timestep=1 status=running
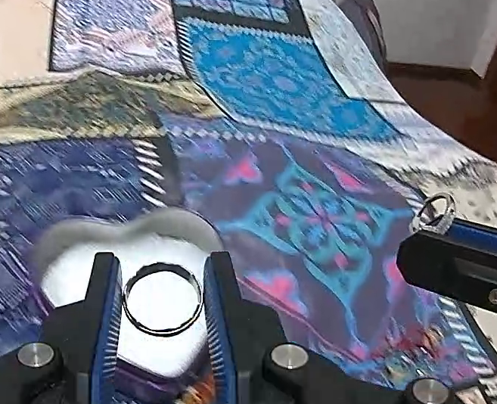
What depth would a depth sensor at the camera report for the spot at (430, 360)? Around 27.6 cm.
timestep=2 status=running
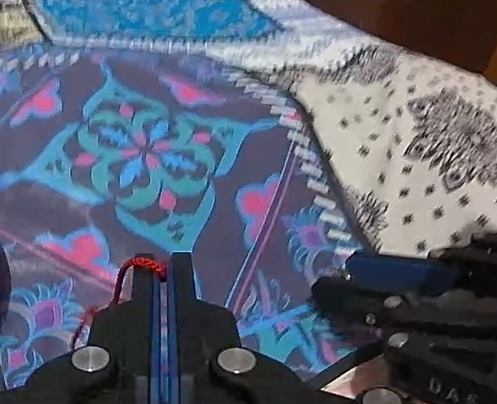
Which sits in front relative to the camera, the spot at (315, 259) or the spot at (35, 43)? The spot at (315, 259).
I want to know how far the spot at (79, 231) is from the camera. Around 19.9 cm.
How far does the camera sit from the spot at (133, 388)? Around 7.8 cm.
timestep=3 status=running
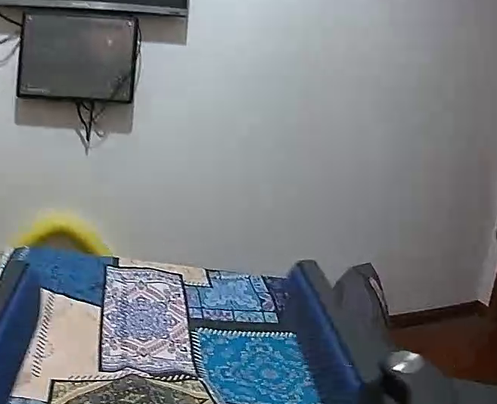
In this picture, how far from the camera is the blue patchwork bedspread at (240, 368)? Around 81.5 cm.
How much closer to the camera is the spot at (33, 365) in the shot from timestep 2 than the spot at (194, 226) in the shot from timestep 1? 8.8 cm.
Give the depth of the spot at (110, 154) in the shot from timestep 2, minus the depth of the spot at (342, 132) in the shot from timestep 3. -161.5 cm.
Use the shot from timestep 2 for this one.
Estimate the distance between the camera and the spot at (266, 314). Around 21.6 cm.
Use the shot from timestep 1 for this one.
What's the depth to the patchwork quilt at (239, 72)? Around 59.0 cm.
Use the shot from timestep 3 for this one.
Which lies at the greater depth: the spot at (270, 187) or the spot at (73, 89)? The spot at (270, 187).
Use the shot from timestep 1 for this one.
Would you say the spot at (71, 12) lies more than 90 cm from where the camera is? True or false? False.
